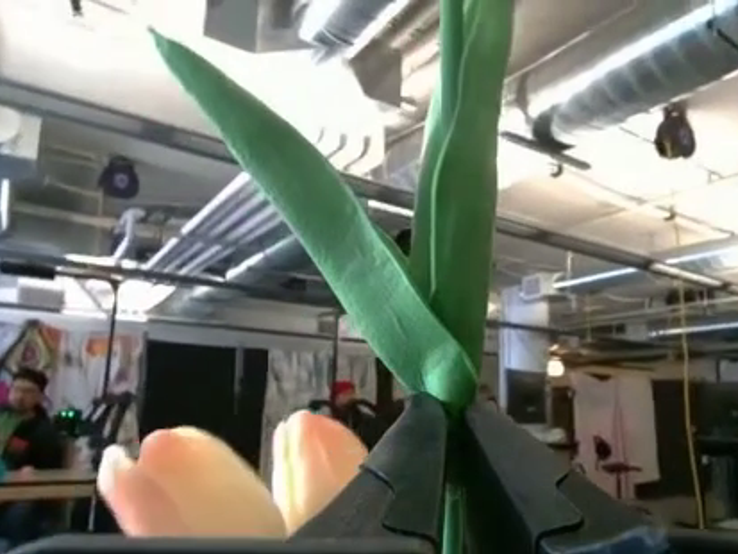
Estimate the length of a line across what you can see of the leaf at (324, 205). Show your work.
True size ≈ 1.3 cm
Endpoints: (292, 229), (347, 189)
Size in the image = √((347 − 292)² + (229 − 189)²) = 68 px
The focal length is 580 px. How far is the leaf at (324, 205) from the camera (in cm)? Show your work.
Depth = focal length × true size ÷ size in the image = 580 × 1.3 ÷ 68 = 11.1 cm
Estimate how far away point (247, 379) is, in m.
5.522
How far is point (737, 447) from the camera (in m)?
5.139
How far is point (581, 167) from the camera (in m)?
3.760
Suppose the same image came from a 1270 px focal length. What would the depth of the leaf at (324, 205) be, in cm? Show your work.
Depth = focal length × true size ÷ size in the image = 1270 × 1.3 ÷ 68 = 24.3 cm
